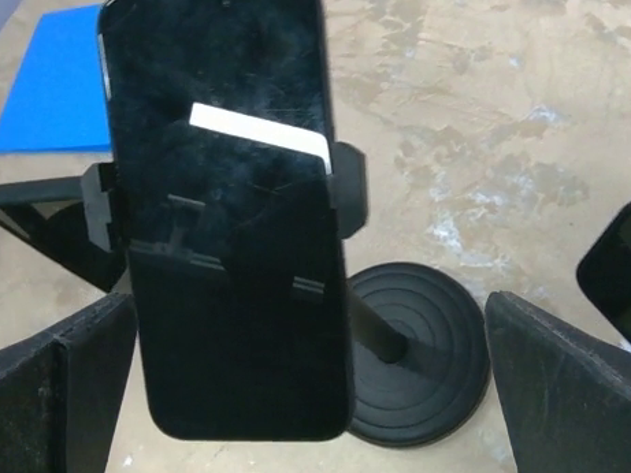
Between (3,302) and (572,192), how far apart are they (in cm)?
44.6

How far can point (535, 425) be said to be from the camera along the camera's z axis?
11.6cm

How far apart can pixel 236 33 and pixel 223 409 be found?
4.62 inches

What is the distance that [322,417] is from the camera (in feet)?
0.618

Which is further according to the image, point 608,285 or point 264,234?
point 608,285

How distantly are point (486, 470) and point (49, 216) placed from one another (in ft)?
0.869

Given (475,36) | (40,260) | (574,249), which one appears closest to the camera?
(574,249)

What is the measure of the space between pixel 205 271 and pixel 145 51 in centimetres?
7.0

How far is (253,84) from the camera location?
176 millimetres

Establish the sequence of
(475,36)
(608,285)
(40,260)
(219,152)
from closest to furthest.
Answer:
(219,152) → (608,285) → (475,36) → (40,260)

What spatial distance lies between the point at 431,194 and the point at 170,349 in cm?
24.8

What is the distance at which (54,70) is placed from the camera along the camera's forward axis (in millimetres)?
568

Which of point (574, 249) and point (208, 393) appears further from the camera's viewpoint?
point (574, 249)

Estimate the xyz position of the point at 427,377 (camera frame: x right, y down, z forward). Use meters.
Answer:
(0.065, 0.082, 0.342)

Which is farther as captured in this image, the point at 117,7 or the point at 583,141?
the point at 583,141

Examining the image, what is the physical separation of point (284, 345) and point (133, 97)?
8.9cm

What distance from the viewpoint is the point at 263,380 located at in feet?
0.620

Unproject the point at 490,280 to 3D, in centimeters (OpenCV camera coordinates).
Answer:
(10.7, 2.7, 36.4)

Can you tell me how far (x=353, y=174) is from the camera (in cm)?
17.2

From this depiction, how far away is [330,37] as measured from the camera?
0.473 metres

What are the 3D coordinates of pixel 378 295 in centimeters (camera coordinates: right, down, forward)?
(3.9, 3.7, 37.0)

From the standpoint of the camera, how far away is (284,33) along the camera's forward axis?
0.564 feet

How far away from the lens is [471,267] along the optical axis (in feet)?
1.217
